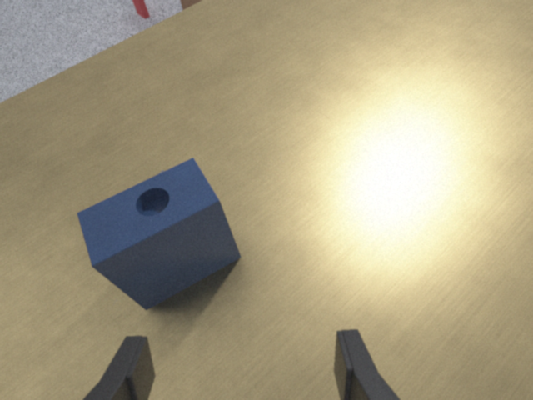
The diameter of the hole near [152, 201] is 21 mm.
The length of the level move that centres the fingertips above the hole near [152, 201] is 114 mm.
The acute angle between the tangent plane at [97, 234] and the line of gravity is 90 degrees.
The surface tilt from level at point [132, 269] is 90 degrees.
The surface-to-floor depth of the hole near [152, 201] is 11 mm.
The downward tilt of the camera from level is 55 degrees.
